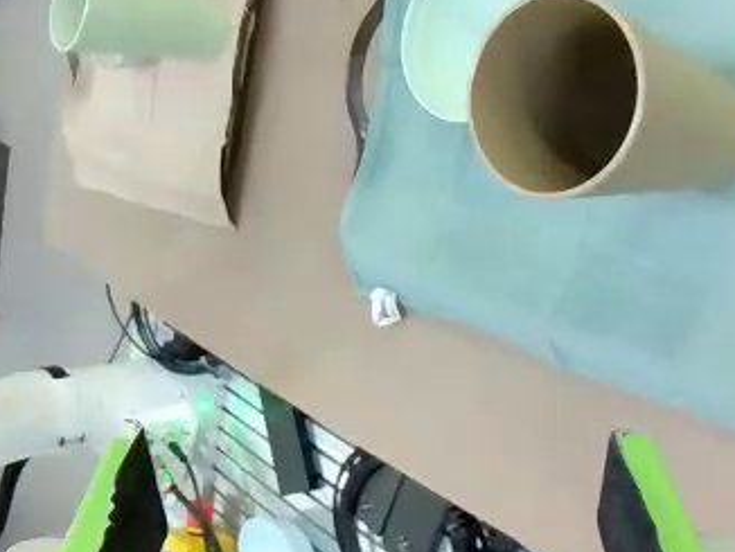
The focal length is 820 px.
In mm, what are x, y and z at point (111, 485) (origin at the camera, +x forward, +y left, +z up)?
(121, 40, -33)

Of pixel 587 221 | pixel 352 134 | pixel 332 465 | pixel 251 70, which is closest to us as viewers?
pixel 587 221

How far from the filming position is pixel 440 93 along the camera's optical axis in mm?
511

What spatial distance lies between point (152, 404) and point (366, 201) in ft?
1.876

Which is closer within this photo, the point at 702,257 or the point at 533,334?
the point at 702,257

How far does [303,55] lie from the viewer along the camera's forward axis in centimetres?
68.7

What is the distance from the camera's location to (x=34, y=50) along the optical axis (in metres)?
3.420

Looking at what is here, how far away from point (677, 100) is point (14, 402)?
2.815 feet

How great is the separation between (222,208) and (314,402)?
0.207m

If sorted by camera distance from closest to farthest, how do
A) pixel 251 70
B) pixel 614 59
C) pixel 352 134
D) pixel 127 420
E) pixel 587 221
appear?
1. pixel 614 59
2. pixel 587 221
3. pixel 352 134
4. pixel 251 70
5. pixel 127 420

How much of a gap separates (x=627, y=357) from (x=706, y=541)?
4.81 inches

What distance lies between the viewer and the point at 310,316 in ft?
2.272

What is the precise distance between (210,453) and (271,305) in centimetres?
42.3

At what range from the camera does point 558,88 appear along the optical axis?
14.97 inches

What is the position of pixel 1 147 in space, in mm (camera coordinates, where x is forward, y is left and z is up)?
(3721, 1808, 613)

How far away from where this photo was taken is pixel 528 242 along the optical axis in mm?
514

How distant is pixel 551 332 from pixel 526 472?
10.5cm

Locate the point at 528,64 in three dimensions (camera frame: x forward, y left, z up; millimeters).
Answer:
(359, -74, 96)

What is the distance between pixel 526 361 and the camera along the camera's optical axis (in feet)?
1.748

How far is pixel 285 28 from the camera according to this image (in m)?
0.702

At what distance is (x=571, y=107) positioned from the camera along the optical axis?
39.3cm

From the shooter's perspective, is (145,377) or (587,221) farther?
(145,377)
